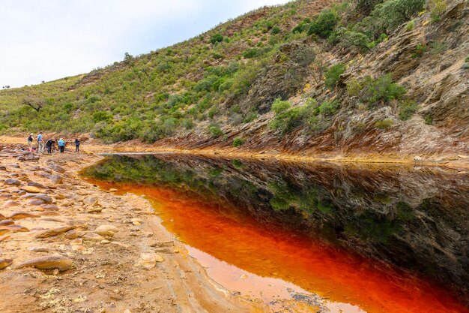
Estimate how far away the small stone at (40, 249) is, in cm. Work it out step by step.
Endpoints: (30, 249), (48, 249)
Real size ~ 33.8 cm
Apparent size = 48 - 30 = 18 px
Focal length ~ 280 px
Depth = focal length * real size / apparent size = 280 * 33.8 / 18 = 525.8 cm
